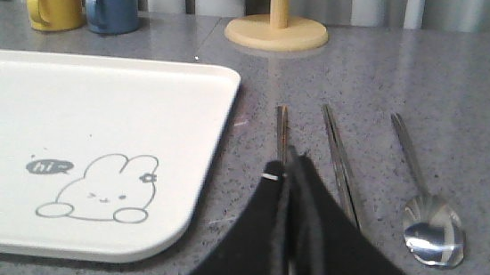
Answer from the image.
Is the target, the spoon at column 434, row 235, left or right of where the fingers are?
Should be right.

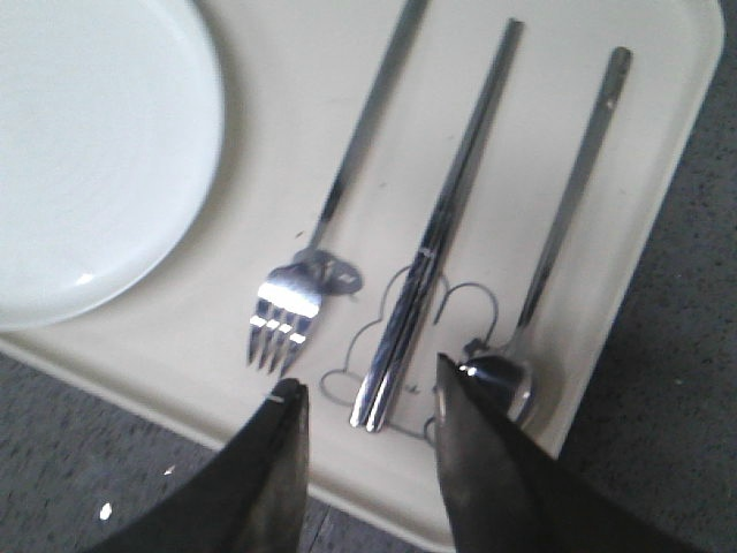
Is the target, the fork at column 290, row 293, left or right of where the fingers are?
Should be left.

